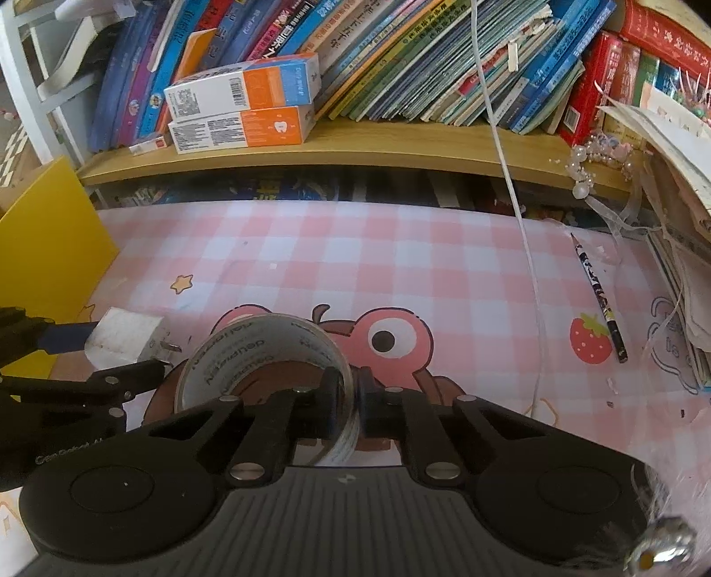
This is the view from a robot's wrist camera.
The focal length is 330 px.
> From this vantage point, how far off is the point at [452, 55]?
0.241 meters.
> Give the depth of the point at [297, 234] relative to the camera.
0.262 meters.
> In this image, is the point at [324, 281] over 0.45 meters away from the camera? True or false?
False.
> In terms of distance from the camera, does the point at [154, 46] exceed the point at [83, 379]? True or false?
True.
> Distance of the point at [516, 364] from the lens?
0.180 meters.
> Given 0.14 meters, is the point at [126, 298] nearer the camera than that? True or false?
False.
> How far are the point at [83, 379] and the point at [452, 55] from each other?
0.411 meters.
